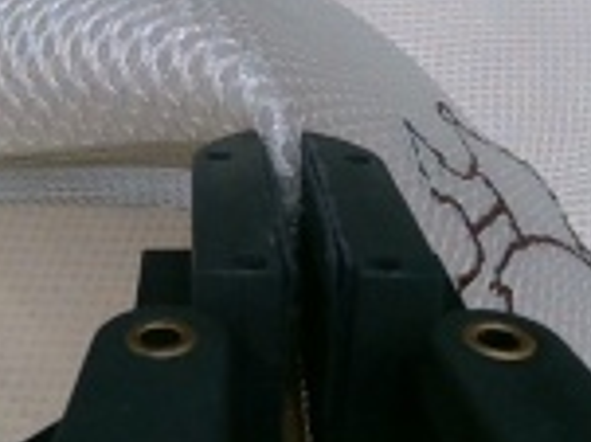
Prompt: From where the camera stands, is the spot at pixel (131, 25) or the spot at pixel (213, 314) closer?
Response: the spot at pixel (213, 314)

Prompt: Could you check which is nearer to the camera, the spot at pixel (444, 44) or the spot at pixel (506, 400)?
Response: the spot at pixel (506, 400)

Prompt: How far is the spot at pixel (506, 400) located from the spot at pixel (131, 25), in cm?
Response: ~9.5 cm

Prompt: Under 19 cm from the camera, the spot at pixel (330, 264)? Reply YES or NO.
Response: YES

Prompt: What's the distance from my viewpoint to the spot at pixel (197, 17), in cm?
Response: ~14.3 cm

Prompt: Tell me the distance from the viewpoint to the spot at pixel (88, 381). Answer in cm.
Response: ~6.7 cm

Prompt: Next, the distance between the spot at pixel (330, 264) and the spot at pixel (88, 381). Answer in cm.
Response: ~2.7 cm

